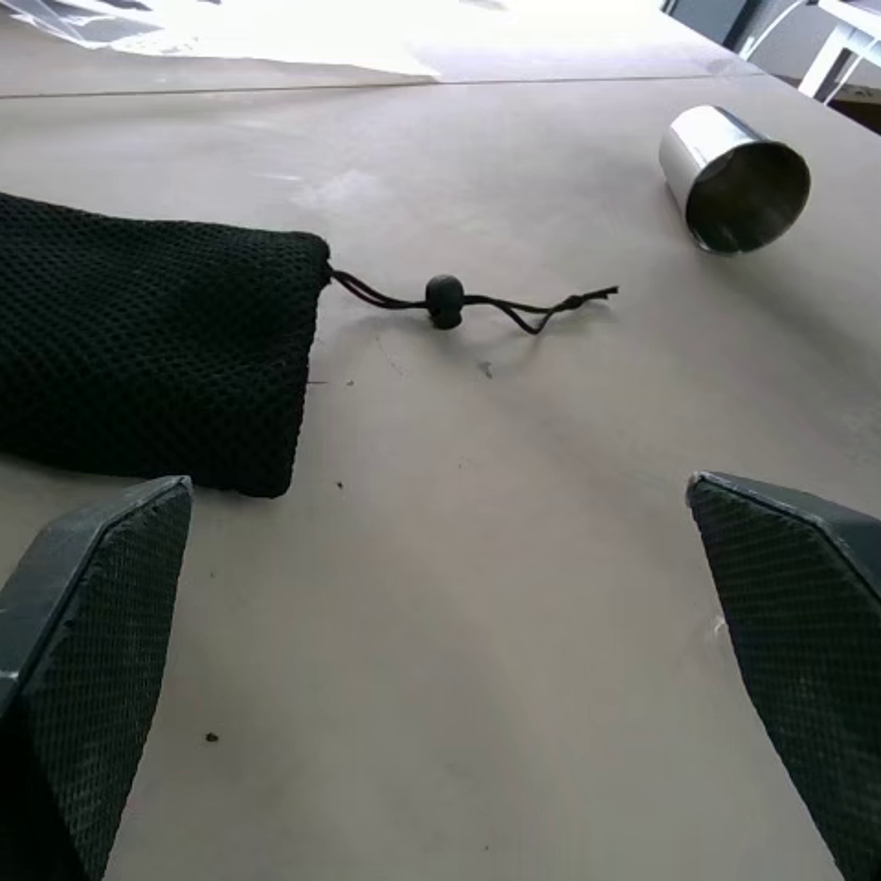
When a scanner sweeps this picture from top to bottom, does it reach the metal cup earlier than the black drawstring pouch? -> Yes
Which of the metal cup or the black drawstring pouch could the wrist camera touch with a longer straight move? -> The metal cup
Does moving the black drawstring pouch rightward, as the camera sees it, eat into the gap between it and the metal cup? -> Yes
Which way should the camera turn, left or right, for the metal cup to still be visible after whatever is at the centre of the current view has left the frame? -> Right
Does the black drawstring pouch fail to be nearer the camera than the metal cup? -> No
